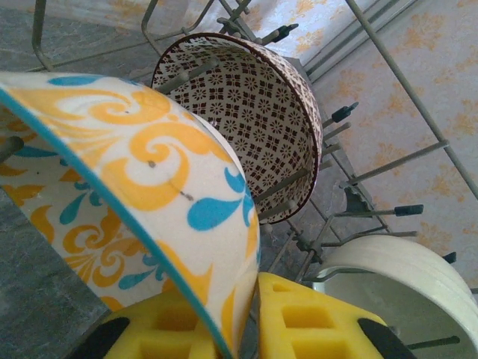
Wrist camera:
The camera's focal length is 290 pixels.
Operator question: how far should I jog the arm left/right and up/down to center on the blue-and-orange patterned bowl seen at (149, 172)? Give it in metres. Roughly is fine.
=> Left by 0.02 m, up by 0.05 m
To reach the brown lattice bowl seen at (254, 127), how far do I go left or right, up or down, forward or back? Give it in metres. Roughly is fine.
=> Right by 0.01 m, up by 0.01 m, forward by 0.14 m
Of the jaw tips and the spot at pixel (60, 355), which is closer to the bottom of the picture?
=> The spot at pixel (60, 355)
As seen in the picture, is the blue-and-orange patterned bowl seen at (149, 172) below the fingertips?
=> No
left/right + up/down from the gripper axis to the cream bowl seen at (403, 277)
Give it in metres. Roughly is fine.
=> Right by 0.10 m, down by 0.06 m
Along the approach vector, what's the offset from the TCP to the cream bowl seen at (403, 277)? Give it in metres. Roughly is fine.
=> 0.07 m
